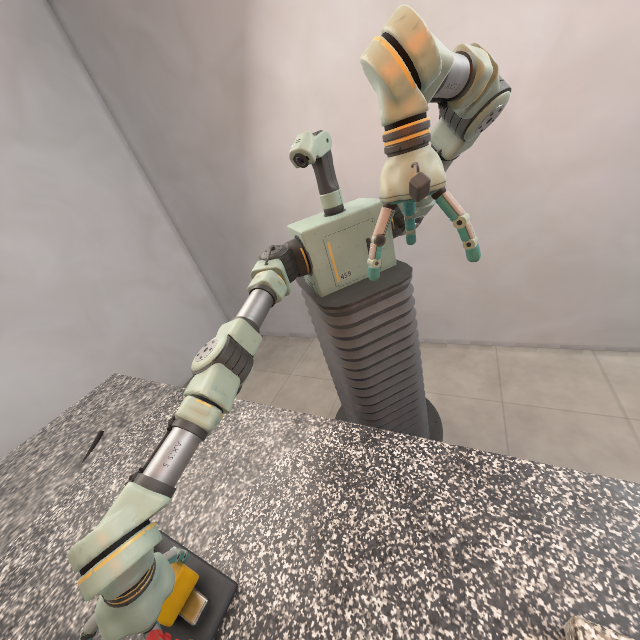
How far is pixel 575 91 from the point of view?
1.077m

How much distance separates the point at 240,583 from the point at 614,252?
6.599 feet

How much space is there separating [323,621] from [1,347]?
2.239 metres

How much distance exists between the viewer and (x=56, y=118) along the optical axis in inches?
69.52

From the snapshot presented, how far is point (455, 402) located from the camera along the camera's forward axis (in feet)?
5.263

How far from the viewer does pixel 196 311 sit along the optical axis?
2.690m

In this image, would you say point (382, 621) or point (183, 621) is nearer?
point (382, 621)

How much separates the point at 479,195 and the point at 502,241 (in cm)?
29.7

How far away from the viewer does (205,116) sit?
5.739 feet

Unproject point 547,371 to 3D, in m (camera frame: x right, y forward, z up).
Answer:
(1.387, 1.601, -0.314)

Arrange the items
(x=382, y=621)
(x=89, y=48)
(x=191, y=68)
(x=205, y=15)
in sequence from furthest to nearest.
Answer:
(x=89, y=48) → (x=191, y=68) → (x=205, y=15) → (x=382, y=621)

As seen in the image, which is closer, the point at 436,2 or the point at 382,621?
the point at 382,621

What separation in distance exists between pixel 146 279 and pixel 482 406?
106.09 inches

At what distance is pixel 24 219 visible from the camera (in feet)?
5.382

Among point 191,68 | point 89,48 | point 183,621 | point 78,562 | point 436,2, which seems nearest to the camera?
point 78,562

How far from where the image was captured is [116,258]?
2073mm

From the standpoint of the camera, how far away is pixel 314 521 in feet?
1.774

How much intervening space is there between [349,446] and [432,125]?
5.023ft

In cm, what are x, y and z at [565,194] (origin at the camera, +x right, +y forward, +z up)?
(118.7, 126.9, 60.7)

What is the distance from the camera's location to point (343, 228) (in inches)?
28.99

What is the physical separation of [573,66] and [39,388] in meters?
3.243

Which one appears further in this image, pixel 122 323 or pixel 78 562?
pixel 122 323

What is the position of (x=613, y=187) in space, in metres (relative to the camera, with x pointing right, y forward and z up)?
(1.332, 1.192, 0.601)
